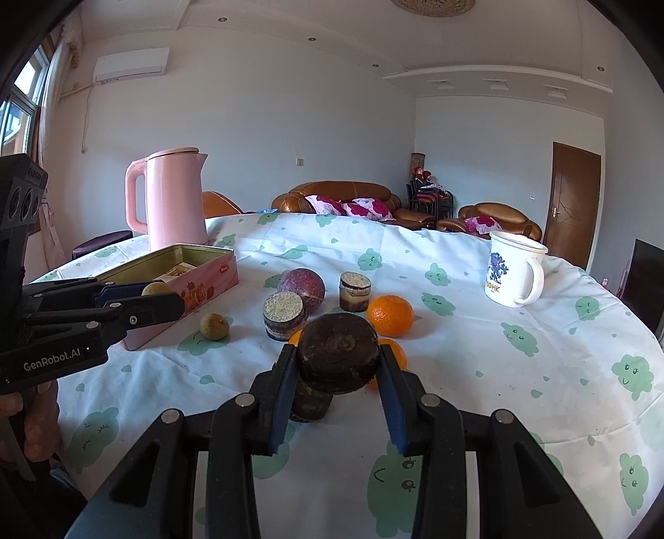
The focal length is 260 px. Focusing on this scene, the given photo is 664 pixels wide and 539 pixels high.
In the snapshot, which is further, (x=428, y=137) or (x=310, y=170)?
(x=428, y=137)

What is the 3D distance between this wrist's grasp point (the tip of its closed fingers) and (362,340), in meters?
0.029

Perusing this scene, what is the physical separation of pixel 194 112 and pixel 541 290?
2879 mm

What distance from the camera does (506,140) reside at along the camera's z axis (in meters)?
2.901

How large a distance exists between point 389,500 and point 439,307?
0.239m

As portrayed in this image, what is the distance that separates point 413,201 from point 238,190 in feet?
9.181

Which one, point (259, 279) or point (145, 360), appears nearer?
point (145, 360)

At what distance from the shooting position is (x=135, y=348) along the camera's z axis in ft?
0.634

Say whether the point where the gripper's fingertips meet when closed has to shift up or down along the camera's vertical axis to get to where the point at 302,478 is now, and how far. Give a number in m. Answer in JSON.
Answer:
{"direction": "down", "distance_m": 0.071}

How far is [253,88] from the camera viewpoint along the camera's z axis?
209.8cm

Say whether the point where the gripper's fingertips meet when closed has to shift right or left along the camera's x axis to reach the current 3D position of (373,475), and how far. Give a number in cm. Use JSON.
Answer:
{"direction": "right", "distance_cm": 2.1}

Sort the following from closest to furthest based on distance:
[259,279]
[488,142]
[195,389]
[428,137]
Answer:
[195,389], [259,279], [488,142], [428,137]

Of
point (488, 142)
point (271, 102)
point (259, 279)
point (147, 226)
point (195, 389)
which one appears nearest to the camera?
point (195, 389)

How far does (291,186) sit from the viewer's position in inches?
113.83

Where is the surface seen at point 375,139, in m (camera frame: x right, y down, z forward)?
(0.641, -2.291, 3.506)

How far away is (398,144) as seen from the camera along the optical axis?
386.7 centimetres

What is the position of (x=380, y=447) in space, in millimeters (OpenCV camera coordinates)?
(28, 100, 132)

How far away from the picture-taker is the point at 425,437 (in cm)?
6.3

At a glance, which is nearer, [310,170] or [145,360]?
[145,360]

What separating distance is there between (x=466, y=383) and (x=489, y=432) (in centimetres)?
13.7

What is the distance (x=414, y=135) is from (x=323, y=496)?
520.7 centimetres

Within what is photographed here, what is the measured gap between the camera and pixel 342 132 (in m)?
3.079

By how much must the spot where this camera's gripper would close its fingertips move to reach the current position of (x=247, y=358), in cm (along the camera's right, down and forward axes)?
(-7.6, 2.7, 7.5)

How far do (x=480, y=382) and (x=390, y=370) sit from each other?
140mm

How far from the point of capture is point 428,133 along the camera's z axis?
3.878 m

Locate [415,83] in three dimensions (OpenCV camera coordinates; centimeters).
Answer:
(135.8, -341.9, 315.2)

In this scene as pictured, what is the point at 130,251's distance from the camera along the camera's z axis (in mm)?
460
